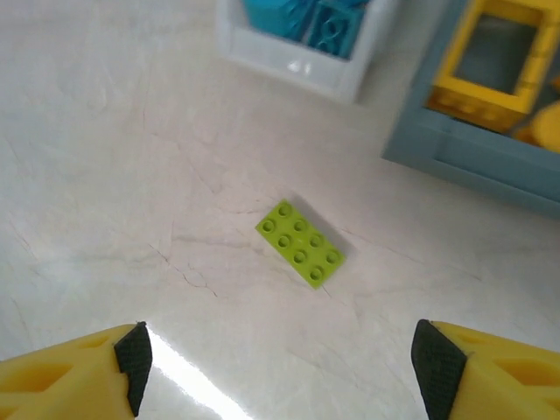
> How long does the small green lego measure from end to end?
Approx. 6.3 centimetres
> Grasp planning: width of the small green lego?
Approx. 3.1 centimetres
